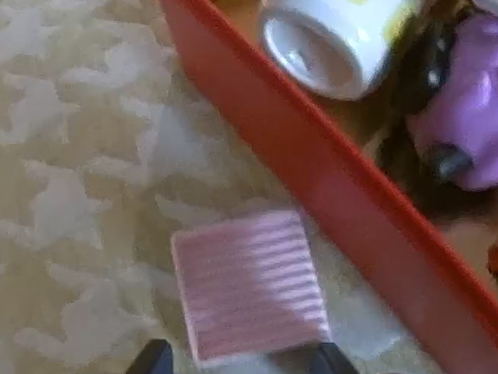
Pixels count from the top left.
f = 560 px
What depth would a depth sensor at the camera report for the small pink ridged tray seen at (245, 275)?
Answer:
17.5 cm
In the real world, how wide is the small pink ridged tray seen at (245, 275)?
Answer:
4.3 cm
